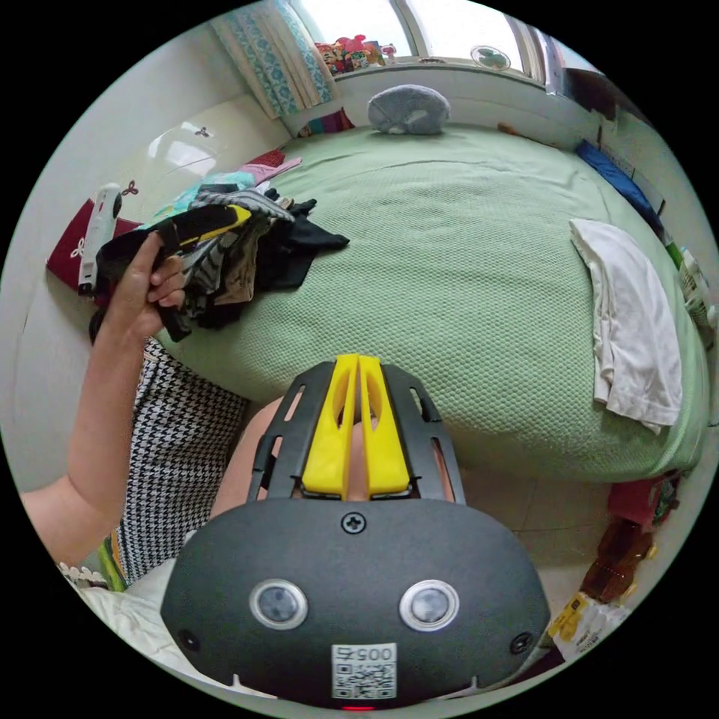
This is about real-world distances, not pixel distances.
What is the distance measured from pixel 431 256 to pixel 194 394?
794 millimetres

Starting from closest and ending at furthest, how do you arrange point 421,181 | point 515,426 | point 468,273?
point 515,426 → point 468,273 → point 421,181

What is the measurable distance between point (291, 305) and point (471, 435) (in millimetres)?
354

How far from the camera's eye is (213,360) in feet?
1.317

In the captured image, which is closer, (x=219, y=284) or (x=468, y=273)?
(x=468, y=273)

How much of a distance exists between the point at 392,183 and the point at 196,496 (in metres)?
1.267

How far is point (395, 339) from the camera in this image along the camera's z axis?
0.910 ft

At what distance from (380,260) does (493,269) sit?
188 millimetres

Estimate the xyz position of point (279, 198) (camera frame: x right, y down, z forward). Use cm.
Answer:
(-20.9, -41.8, 41.0)

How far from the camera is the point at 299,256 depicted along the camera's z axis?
14.77 inches

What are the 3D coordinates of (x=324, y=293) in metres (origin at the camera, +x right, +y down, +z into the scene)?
(-0.064, -0.118, 0.342)

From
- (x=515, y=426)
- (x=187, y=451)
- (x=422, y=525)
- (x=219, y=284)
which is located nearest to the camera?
(x=422, y=525)

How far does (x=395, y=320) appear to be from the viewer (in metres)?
0.287

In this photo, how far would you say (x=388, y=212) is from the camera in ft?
1.230

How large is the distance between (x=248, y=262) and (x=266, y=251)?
0.050 meters

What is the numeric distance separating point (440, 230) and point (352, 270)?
187 mm

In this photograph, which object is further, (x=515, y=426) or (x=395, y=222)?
(x=395, y=222)

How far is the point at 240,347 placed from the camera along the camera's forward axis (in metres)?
0.372

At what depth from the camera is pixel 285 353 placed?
1.095ft

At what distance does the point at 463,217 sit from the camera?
326 mm

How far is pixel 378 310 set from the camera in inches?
11.87

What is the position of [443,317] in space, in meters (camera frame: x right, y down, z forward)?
(0.111, -0.061, 0.268)
